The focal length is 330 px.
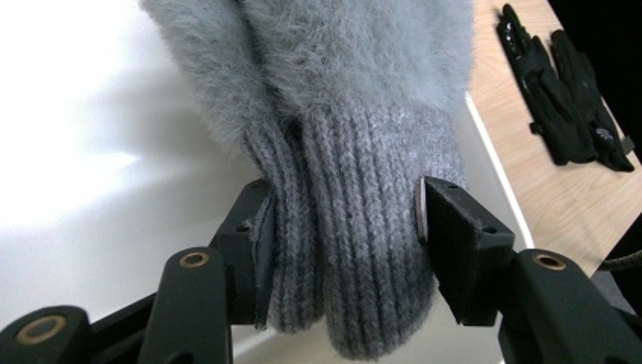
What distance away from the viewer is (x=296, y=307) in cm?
8.6

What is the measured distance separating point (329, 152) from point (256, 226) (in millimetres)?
25

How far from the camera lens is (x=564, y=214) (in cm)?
34.2

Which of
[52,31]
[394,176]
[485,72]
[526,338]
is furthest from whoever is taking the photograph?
[485,72]

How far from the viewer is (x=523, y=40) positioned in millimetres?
399

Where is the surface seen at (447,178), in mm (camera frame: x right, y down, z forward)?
(38, -1, 98)

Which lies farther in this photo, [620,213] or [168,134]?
[620,213]

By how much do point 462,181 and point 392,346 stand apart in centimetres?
5.3

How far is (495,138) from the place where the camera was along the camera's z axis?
0.324m

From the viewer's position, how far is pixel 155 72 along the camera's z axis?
0.177m

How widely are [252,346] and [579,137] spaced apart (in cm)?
43.4

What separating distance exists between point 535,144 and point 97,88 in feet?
1.313

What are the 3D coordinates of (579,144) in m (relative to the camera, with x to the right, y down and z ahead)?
(0.305, -0.042, 0.381)

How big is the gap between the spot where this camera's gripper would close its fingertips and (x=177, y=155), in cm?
10.4

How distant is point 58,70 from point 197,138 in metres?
0.068

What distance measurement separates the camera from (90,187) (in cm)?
14.5

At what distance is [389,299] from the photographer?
8.1 centimetres

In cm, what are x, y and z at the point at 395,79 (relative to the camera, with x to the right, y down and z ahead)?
(2.0, -2.7, 8.8)

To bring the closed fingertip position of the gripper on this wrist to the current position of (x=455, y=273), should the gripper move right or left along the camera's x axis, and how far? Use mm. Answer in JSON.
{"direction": "right", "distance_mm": 21}

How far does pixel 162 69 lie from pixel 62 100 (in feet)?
0.165

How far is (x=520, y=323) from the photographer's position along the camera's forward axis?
0.063 meters

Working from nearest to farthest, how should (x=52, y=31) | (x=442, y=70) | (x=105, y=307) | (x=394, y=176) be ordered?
(x=394, y=176)
(x=442, y=70)
(x=105, y=307)
(x=52, y=31)

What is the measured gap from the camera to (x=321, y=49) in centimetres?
9.3

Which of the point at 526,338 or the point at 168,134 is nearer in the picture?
the point at 526,338

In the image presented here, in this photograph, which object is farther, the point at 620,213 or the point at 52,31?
the point at 620,213

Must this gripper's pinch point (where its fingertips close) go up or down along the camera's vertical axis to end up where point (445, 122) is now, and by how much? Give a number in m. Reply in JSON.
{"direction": "up", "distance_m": 0.025}

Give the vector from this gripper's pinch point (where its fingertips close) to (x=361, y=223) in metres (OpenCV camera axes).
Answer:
(-0.001, 0.004, -0.032)
